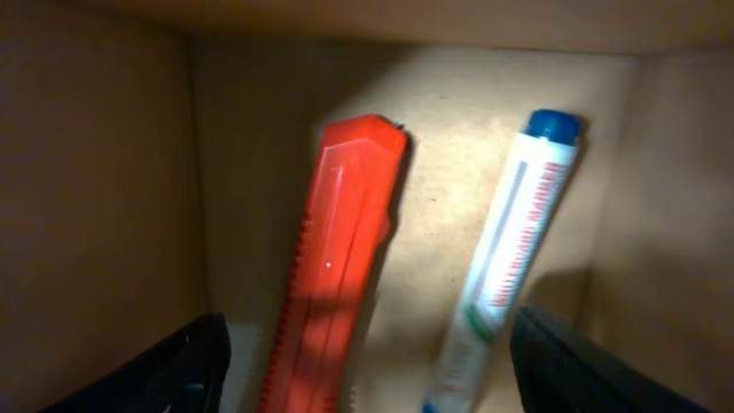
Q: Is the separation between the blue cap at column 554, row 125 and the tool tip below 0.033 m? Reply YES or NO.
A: NO
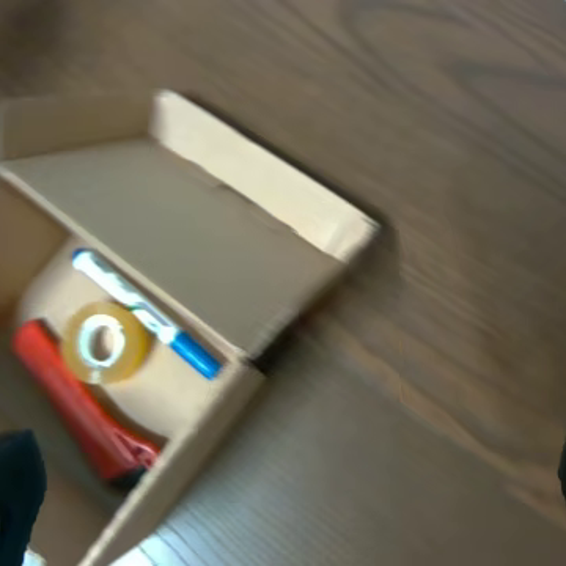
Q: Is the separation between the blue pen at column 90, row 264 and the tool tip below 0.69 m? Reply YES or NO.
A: YES
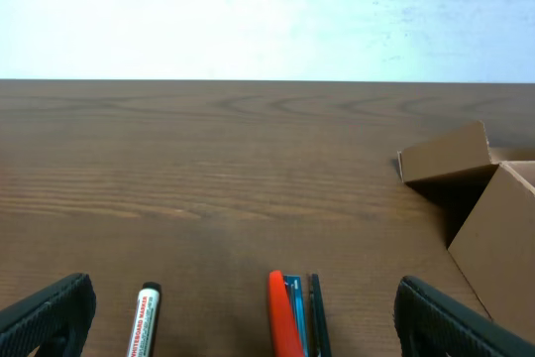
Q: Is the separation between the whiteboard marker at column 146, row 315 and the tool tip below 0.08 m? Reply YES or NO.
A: NO
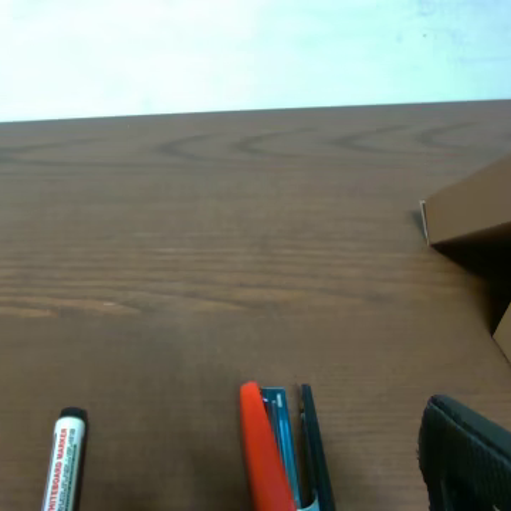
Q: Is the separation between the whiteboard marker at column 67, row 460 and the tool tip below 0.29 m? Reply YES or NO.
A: YES
